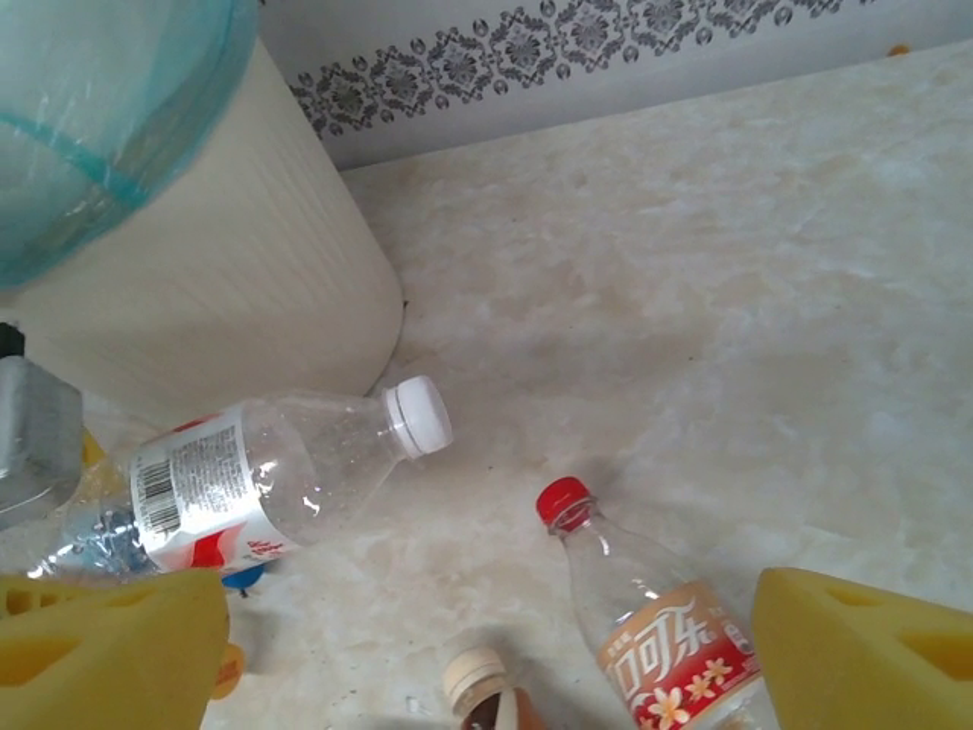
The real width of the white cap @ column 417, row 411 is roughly 2.2 cm.
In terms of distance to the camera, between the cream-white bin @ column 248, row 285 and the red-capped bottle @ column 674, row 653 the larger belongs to the cream-white bin.
